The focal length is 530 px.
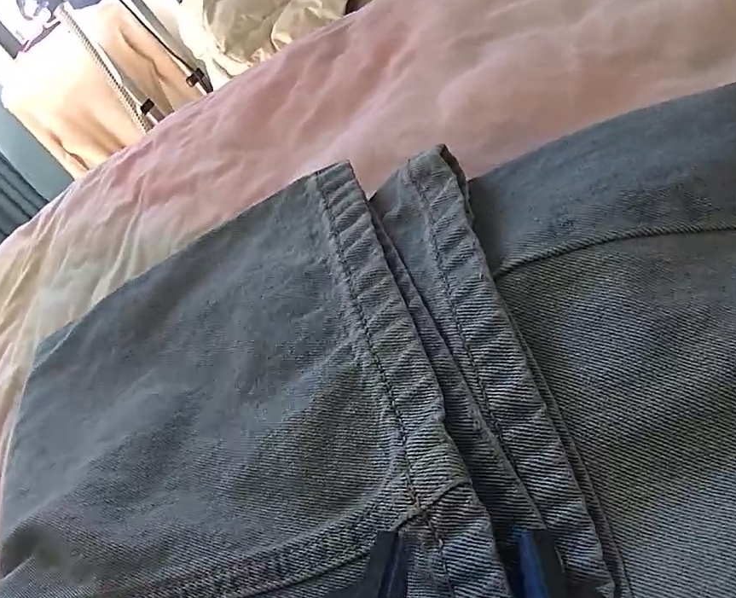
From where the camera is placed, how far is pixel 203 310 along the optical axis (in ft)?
0.720

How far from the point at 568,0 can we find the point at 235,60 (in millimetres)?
719

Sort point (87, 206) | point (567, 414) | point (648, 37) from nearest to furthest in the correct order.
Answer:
point (567, 414) → point (648, 37) → point (87, 206)

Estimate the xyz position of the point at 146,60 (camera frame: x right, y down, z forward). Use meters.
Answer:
(-0.603, -0.655, 1.204)

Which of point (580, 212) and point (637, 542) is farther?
point (580, 212)

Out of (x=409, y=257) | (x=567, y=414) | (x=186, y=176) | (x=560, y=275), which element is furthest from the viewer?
(x=186, y=176)

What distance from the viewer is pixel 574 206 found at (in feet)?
0.528

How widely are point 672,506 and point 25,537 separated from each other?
0.743ft

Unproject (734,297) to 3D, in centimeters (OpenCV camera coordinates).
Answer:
(10.2, -0.5, 12.2)

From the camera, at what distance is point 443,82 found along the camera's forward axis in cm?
28.3

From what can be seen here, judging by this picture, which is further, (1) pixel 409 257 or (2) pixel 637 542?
(1) pixel 409 257

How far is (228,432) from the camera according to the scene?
170mm

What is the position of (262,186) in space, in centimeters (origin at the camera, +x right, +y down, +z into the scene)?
(-6.8, -7.3, 32.3)

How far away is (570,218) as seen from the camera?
0.159 metres

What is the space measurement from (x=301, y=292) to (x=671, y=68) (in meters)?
0.206

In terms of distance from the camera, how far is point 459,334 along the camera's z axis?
0.151m

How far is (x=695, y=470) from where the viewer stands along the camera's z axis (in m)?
0.102

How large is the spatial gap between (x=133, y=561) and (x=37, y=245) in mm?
435

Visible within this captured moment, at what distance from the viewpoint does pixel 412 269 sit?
177 mm

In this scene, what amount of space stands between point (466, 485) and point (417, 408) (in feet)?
0.090

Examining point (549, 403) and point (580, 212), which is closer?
point (549, 403)

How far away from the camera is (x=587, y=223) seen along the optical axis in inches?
6.10

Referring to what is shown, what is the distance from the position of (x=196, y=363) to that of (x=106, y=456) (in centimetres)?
5.3
